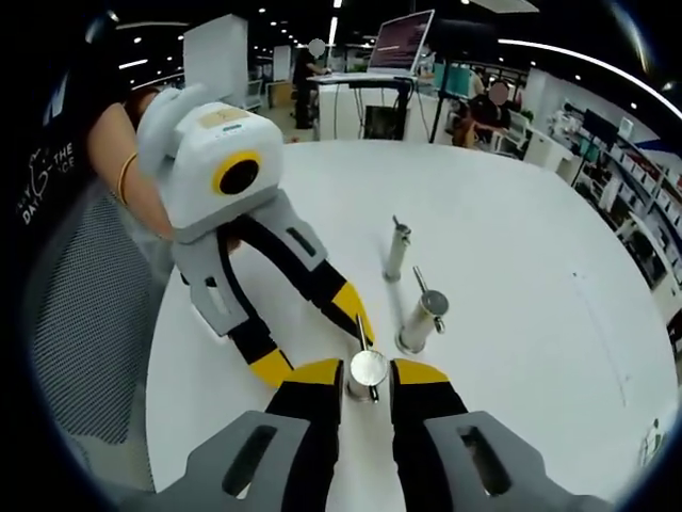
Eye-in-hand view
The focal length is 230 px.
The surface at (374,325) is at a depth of 19.2 cm.
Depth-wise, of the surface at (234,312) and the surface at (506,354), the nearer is the surface at (234,312).
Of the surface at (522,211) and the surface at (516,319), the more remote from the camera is the surface at (522,211).
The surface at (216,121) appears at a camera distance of 7.5 cm.
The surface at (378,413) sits 14.1 cm from the camera.
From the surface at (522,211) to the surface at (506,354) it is 32.0 cm.
